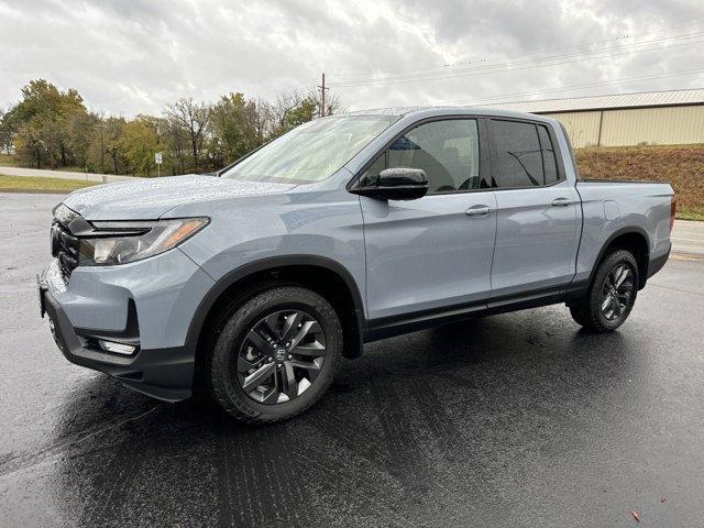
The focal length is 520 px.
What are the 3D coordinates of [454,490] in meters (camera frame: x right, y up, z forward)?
(0.49, -1.07, 2.47)

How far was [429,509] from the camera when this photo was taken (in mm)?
2326

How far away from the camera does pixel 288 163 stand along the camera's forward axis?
3.61m

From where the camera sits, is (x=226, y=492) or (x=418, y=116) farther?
(x=418, y=116)

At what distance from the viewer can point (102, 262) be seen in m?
2.60

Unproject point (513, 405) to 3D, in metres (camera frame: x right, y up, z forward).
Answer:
(1.05, -0.92, 3.39)

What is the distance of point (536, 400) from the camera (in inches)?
136

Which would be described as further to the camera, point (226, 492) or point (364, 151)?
point (364, 151)

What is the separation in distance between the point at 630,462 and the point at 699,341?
264 cm

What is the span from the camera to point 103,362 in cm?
259

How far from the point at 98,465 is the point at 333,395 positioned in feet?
4.72

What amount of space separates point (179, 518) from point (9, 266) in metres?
6.34

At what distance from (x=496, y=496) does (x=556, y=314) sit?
141 inches

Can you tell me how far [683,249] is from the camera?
35.6 feet

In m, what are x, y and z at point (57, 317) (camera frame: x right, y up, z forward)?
(-1.53, -0.28, 2.72)

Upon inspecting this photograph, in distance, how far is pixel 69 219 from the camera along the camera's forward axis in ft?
9.25

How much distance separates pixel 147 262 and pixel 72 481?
1.10 m

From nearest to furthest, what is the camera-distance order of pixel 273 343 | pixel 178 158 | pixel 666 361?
1. pixel 273 343
2. pixel 666 361
3. pixel 178 158

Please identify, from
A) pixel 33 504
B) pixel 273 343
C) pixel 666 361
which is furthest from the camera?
pixel 666 361

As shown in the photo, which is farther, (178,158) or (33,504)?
(178,158)

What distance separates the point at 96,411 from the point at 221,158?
5939 centimetres

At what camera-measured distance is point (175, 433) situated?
9.60 ft

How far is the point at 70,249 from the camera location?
9.09ft
